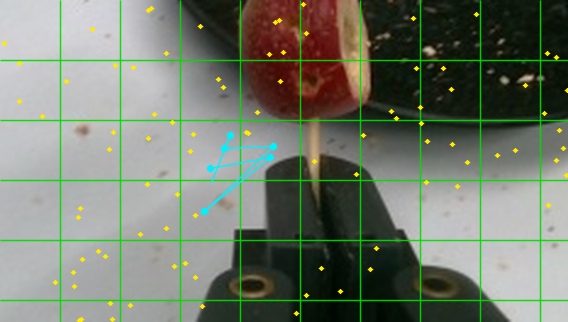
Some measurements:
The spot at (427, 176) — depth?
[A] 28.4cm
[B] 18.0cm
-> [B]
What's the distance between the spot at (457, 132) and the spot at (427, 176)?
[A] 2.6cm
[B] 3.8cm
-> [A]
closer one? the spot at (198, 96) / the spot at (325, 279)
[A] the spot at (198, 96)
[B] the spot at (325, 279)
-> [B]
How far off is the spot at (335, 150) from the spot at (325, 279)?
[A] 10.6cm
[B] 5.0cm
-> [A]
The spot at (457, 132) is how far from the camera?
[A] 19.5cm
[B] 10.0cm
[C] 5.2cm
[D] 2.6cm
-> [A]
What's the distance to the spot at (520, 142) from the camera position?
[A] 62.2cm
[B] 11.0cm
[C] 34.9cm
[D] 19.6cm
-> [D]
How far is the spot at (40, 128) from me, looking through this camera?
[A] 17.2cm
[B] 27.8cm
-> [A]
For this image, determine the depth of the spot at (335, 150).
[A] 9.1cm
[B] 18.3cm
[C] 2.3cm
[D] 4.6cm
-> [B]
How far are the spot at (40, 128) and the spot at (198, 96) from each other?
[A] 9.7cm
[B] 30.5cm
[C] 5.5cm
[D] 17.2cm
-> [C]
